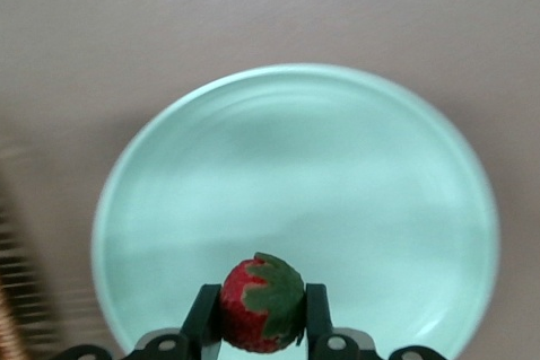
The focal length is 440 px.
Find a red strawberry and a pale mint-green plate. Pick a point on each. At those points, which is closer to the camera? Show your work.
Red strawberry: at (263, 303), depth ≈ 13.9 cm
Pale mint-green plate: at (399, 195), depth ≈ 22.9 cm
Depths: 13.9 < 22.9
Closer to the camera: red strawberry
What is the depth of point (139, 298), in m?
0.224
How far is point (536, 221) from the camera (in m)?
0.239
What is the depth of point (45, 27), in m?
0.211
